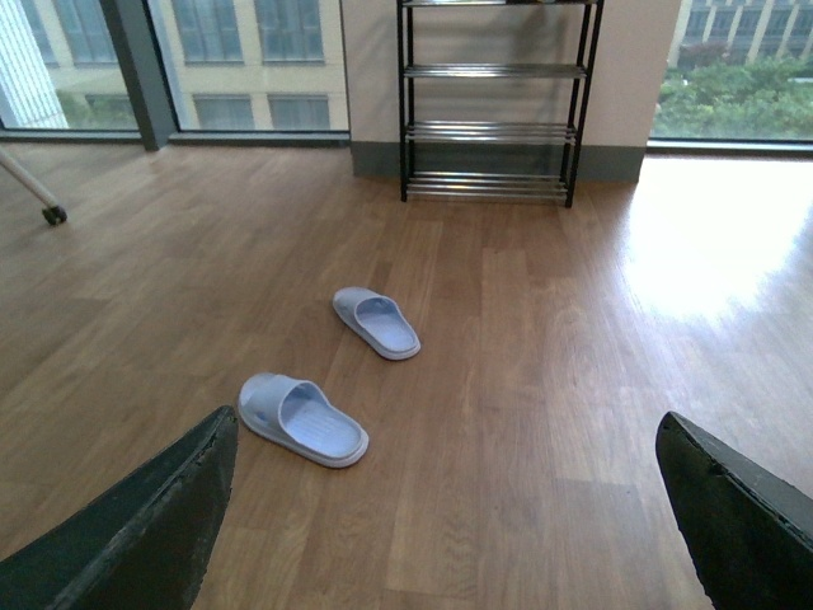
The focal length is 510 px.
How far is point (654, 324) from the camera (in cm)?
103.1
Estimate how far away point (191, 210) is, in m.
1.570
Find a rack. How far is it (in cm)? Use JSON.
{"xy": [537, 184], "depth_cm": 174.6}
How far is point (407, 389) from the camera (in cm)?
87.9
